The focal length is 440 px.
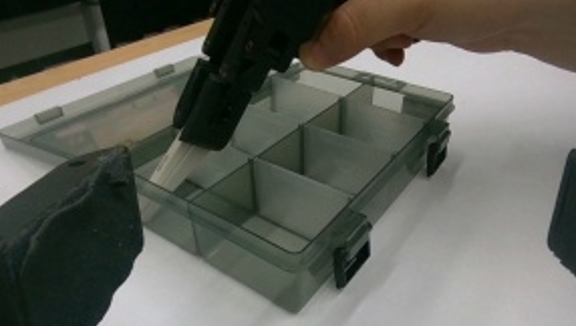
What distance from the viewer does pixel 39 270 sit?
2.52 inches

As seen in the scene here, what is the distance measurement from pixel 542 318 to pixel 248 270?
14.4 centimetres

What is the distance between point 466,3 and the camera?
204 millimetres

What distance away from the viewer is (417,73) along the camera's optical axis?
46.6 cm

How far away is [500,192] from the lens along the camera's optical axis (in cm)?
28.5

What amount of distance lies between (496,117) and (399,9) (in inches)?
8.82

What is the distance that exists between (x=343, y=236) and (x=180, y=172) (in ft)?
0.320

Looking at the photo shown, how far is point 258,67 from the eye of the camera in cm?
20.9

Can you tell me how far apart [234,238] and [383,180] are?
8.6 cm

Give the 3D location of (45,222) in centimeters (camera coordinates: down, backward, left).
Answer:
(0.9, -6.6, 3.6)

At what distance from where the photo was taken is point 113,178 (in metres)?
0.084

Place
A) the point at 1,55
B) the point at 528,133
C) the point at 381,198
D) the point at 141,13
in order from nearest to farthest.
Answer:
the point at 381,198 → the point at 528,133 → the point at 1,55 → the point at 141,13

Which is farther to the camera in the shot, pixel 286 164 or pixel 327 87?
pixel 327 87

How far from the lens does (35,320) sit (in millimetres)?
63

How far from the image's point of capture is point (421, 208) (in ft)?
0.889

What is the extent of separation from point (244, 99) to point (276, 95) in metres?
0.122

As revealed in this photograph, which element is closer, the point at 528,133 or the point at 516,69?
the point at 528,133

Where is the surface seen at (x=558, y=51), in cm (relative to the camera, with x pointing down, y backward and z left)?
(-6.1, -23.3, -14.9)

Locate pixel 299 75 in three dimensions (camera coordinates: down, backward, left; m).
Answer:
(-0.072, -0.366, -0.010)

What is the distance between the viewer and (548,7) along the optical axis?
0.680 ft

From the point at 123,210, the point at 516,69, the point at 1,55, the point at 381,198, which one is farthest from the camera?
the point at 1,55

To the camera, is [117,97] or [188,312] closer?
[188,312]

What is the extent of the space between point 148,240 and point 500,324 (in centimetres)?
19.0
